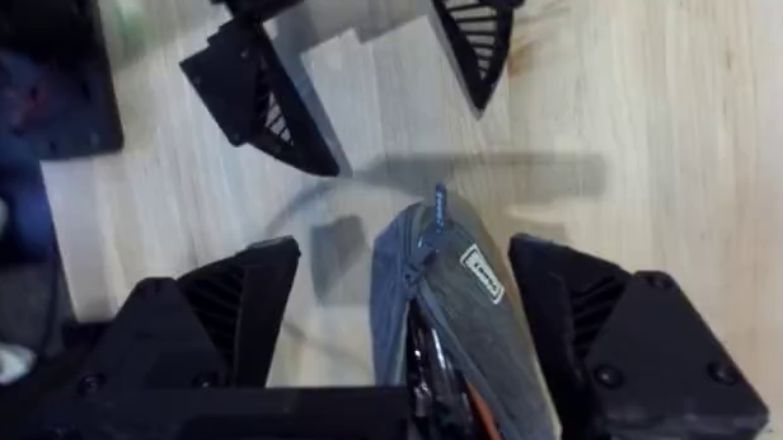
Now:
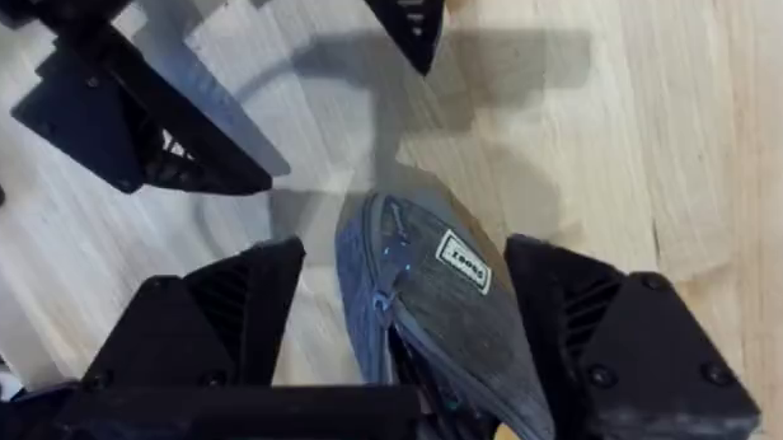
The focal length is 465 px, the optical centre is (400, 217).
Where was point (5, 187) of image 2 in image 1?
[126, 137]
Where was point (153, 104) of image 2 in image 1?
[278, 82]
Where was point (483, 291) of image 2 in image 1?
[494, 301]
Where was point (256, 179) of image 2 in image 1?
[327, 164]
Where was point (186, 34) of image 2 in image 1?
[303, 50]
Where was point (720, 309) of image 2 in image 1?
hidden
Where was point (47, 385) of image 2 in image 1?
[94, 316]
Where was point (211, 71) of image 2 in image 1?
[313, 84]
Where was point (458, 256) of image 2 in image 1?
[478, 266]
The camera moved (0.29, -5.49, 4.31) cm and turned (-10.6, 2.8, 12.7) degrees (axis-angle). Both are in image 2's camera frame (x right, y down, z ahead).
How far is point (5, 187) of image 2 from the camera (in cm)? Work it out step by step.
In image 1: (126, 137)
Lens distortion: small
With the camera's turn undone = (126, 137) rotated by (10.6, -2.8, -12.7) degrees = (61, 112)
Parallax in y = 112 − 187 = -75 px
Pixels from centre = 112 − 217 = -105 px
Depth = (focal length × move down − pixels from centre × move ahead) / parallax = (465 × (-5.49) − (-105) × 4.31) / (-75) = (-2552.85 − (-452.55)) / (-75) = -2100.3 / (-75) = 28.0 cm
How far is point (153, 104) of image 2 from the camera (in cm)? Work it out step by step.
In image 1: (278, 82)
Lens distortion: small
With the camera's turn undone = (278, 82) rotated by (10.6, -2.8, -12.7) degrees = (205, 16)
Parallax in y = 16 − 104 = -88 px
Pixels from centre = 16 − 217 = -201 px
Depth = (focal length × move down − pixels from centre × move ahead) / parallax = (465 × (-5.49) − (-201) × 4.31) / (-88) = (-2552.85 − (-866.31)) / (-88) = -1686.54 / (-88) = 19.2 cm
